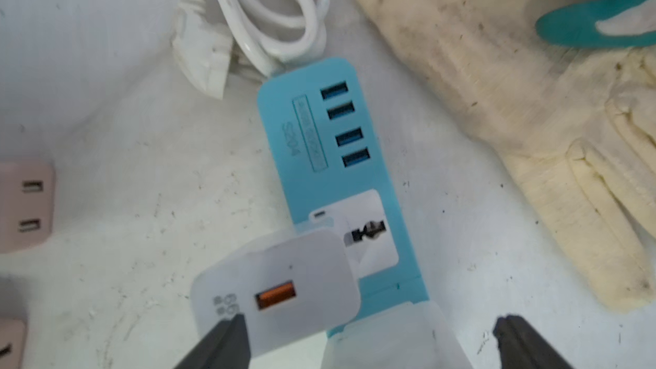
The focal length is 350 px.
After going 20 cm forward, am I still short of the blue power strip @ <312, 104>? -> no
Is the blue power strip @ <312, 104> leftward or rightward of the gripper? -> left
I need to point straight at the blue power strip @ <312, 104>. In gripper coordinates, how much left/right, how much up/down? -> left by 2.7 cm / up by 2.7 cm
